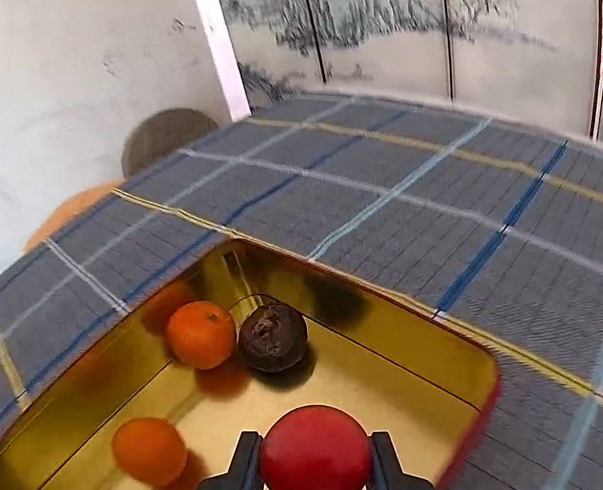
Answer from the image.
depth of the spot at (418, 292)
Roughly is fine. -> 0.25 m
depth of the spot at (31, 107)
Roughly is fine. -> 1.22 m
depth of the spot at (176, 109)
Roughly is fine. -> 1.60 m
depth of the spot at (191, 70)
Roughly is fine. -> 1.64 m
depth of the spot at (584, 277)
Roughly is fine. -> 0.23 m
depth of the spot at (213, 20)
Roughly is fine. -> 1.56 m
